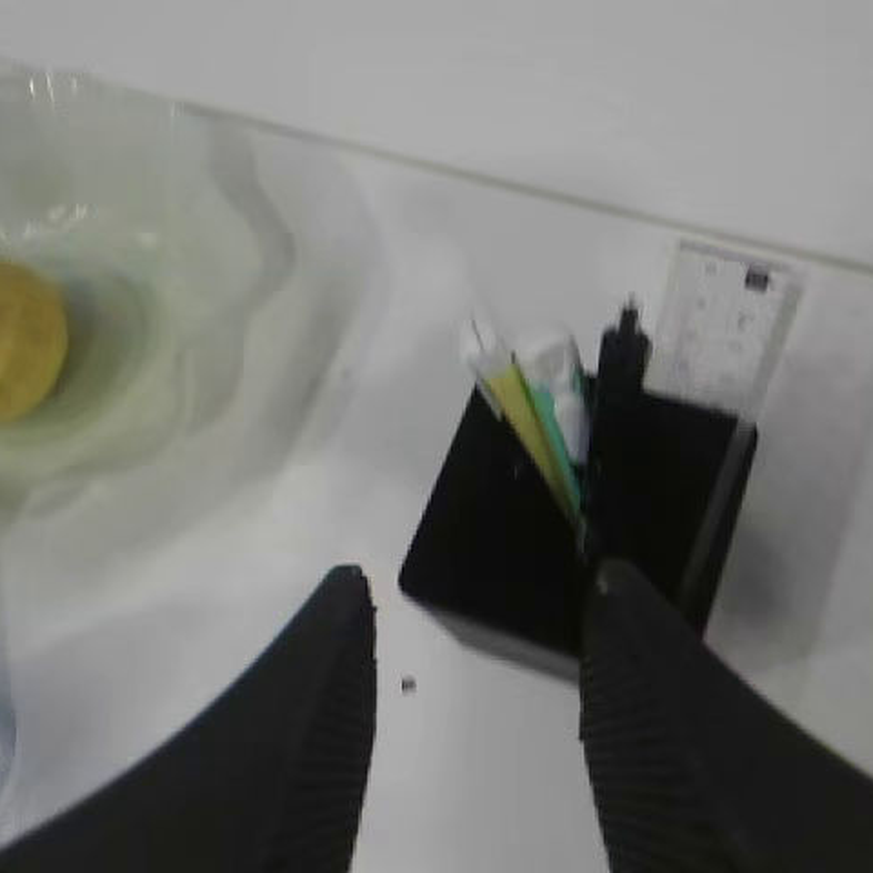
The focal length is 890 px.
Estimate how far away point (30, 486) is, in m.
0.36
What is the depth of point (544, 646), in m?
0.21
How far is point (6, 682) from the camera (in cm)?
33.3
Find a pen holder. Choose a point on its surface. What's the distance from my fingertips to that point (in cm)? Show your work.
Where the fingertips would meet: at (471, 589), depth ≈ 12.1 cm
Pen holder: at (499, 562), depth ≈ 22.5 cm
Forward = object depth - fingertip depth = 22.5 - 12.1 = 10.4 cm
Right of the fingertips ≈ 0.6 cm
Down from the fingertips ≈ 1.5 cm
Total distance = sqrt(forward^2 + right^2 + down^2) = sqrt(10.4^2 + 0.6^2 + 1.5^2) = 10.5 cm
